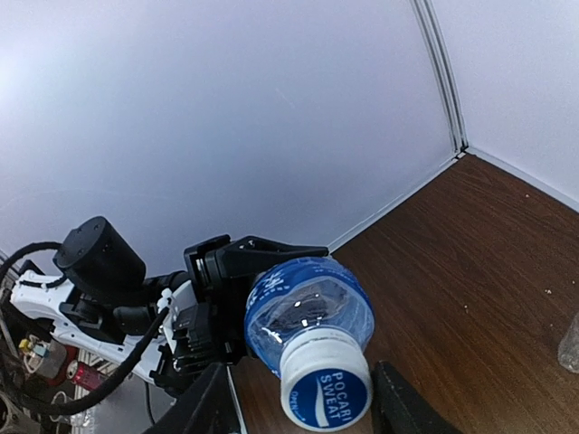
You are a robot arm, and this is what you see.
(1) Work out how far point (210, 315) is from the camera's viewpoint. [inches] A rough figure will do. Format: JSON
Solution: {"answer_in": 6}
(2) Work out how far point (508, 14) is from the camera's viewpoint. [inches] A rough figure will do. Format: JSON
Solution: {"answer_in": 13}
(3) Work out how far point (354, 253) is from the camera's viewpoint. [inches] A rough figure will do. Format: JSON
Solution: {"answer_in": 24}
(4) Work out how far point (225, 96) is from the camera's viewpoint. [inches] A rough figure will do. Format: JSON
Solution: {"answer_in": 19}
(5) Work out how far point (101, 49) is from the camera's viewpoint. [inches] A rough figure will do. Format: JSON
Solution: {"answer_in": 14}
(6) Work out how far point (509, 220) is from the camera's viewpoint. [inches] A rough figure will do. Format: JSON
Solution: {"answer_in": 19}
